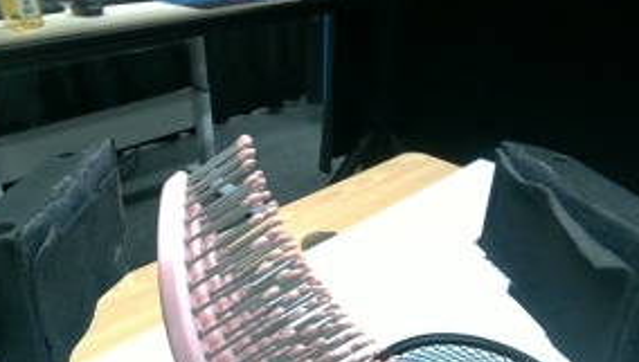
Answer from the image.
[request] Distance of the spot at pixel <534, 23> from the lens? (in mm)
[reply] 1095
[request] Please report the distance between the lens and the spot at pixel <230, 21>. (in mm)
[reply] 1132
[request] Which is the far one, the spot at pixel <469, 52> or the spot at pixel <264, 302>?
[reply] spot at pixel <469, 52>
